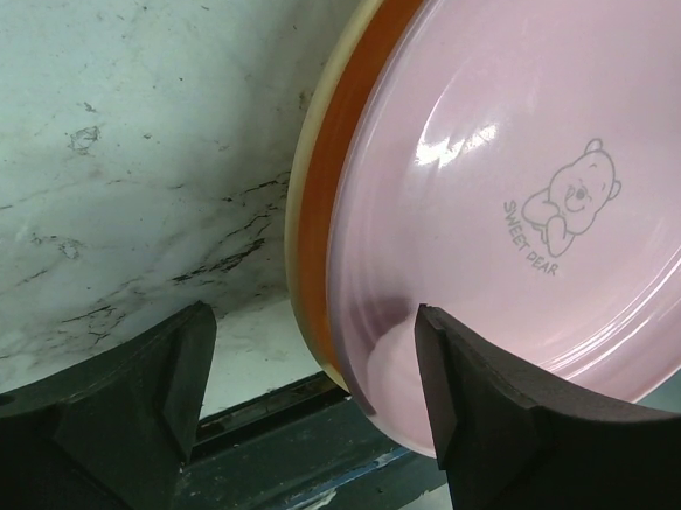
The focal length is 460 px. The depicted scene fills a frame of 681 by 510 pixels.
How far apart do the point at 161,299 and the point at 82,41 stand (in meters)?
0.074

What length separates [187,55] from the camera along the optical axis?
0.111m

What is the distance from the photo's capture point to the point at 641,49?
0.138m

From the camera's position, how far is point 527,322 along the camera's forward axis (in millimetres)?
178

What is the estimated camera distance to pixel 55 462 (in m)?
0.065

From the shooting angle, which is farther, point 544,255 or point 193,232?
point 544,255

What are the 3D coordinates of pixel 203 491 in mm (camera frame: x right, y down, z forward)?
(-61, 106, 202)

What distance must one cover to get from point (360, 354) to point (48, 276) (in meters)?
0.090

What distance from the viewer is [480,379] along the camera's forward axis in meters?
0.088

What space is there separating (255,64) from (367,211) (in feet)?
0.158

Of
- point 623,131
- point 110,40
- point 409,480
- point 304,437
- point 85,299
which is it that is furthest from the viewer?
point 409,480

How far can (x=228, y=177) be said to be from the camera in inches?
5.19

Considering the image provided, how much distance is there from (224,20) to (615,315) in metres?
0.189

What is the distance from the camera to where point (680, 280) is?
0.197 m

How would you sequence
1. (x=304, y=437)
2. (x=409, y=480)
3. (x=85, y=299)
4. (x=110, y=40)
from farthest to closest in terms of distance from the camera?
(x=409, y=480) → (x=304, y=437) → (x=85, y=299) → (x=110, y=40)

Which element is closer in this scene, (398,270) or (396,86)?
(396,86)

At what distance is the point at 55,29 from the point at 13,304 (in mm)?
73

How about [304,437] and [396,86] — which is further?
[304,437]

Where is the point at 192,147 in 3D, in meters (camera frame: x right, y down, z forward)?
(-0.040, -0.029, 0.123)

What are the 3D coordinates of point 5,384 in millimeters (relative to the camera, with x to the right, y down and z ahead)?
(-100, 39, 133)

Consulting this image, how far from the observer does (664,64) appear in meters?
0.144

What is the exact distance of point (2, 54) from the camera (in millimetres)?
96

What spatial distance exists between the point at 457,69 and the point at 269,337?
4.34 inches
